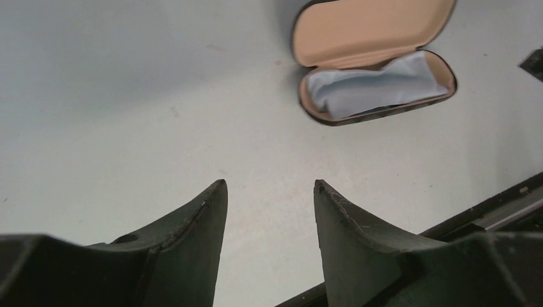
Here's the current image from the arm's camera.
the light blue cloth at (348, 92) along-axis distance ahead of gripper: 12.2 centimeters
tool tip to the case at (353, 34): 18.8 centimeters
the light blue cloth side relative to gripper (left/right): right
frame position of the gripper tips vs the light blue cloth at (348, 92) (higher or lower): lower
